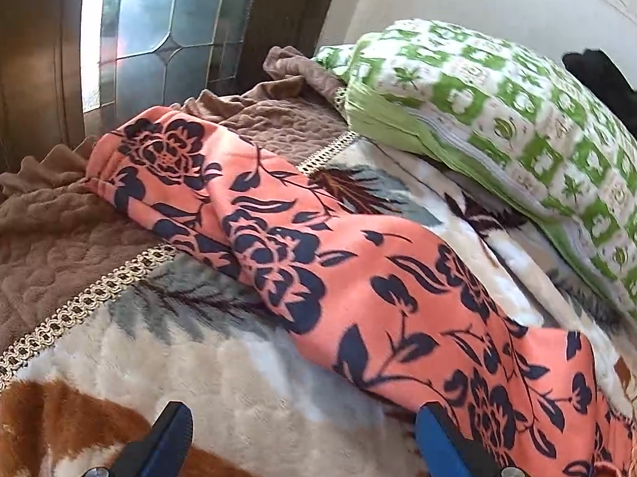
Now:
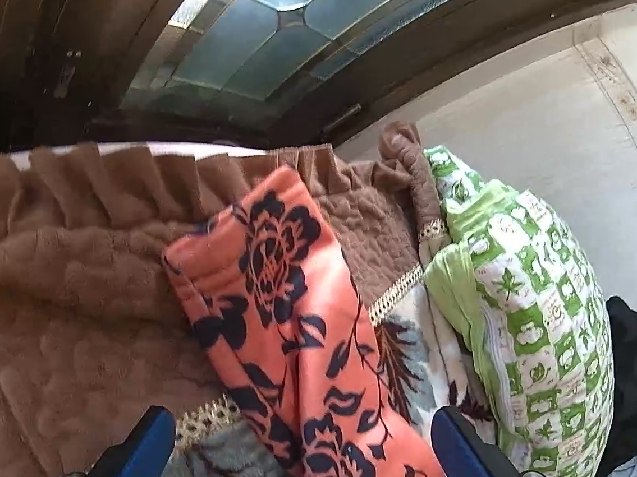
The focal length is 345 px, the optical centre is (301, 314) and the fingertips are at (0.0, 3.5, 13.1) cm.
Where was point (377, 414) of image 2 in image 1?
[324, 214]
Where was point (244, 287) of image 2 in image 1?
[131, 162]
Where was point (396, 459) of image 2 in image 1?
[349, 229]
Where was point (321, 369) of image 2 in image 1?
[224, 188]
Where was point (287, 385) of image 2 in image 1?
[204, 213]
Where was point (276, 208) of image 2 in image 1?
[154, 127]
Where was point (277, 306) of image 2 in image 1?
[188, 179]
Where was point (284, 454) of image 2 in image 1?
[223, 261]
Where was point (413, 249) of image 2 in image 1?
[338, 121]
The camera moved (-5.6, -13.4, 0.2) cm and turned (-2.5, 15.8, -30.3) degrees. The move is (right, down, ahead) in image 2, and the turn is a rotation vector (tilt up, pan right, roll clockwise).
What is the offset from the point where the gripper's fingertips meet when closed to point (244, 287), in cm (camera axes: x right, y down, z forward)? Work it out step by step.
Match in image 1: (131, 162)
Lens distortion: too large to triangulate
Estimated depth ≈ 13.7 cm
Right of the camera = (x - centre x) · depth / focal length = (244 - 301) · 13.7 / 345 = -2.3 cm
Down from the camera = (y - centre y) · depth / focal length = (287 - 314) · 13.7 / 345 = -1.1 cm
From the fingertips = (right, down, depth) - fingertips = (-2.3, -1.1, 13.7) - (0.0, 3.5, 13.1) = (-2.3, -4.6, 0.6) cm
Would closing now pinch that exact spot? no
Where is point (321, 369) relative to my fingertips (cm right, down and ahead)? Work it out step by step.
Match in image 1: (224, 188)
Lens distortion: small
Without the rotation = (224, 188) rotated by (2.5, -15.8, 30.3) degrees = (207, 111)
Parallax in y = 111 - 369 = -258 px
Pixels from centre = 111 - 314 = -203 px
Depth = (focal length · move down - pixels from centre · move ahead) / parallax = (345 · (-13.4) - (-203) · 0.2) / (-258) = (-4623 - (-40.6)) / (-258) = -4582.4 / (-258) = 17.8 cm
Right of the camera = (x - centre x) · depth / focal length = (321 - 301) · 17.8 / 345 = 1.0 cm
Down from the camera = (y - centre y) · depth / focal length = (369 - 314) · 17.8 / 345 = 2.8 cm
From the fingertips = (right, down, depth) - fingertips = (1.0, 2.8, 17.8) - (0.0, 3.5, 13.1) = (1.0, -0.7, 4.7) cm
Would closing now pinch that exact spot? no
